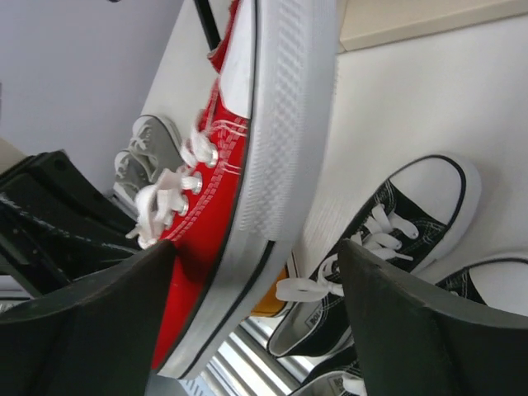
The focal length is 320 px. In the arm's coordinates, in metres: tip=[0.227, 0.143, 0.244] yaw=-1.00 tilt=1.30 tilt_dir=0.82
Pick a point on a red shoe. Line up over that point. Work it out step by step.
Red shoe: at (232, 209)
Going straight down, the gripper lands at: (255, 244)
Gap right in the picture ~ 0.019 m (measured in the arm's xy plane; from this camera angle, the point appears left of the landing spot)
Gap up in the picture ~ 0.005 m
Picture right, in the arm's axes = (cos(yaw), sin(yaw)) = (cos(-1.00), sin(-1.00)) = (0.540, -0.841)
Picture up, in the arm's axes = (-sin(yaw), cos(yaw)) = (0.841, 0.540)
Move = gap right * picture right + gap up * picture up = 0.019 * (0.540, -0.841) + 0.005 * (0.841, 0.540) = (0.014, -0.013) m
New position = tip + move = (0.227, 0.143) + (0.014, -0.013) = (0.241, 0.130) m
Distance to move = sqrt(0.014**2 + (-0.013)**2) = 0.019 m
Lined up before the move (within 0.02 m)? 0.019 < 0.02, so yes
